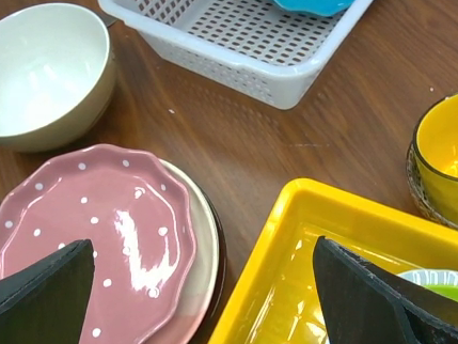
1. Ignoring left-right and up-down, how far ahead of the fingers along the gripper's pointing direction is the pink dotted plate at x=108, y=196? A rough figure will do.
6 in forward.
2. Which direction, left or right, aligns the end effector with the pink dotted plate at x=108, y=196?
Left, that's it.
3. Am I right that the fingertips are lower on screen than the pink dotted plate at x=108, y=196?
Yes.
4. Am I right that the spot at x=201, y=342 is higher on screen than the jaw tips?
No.
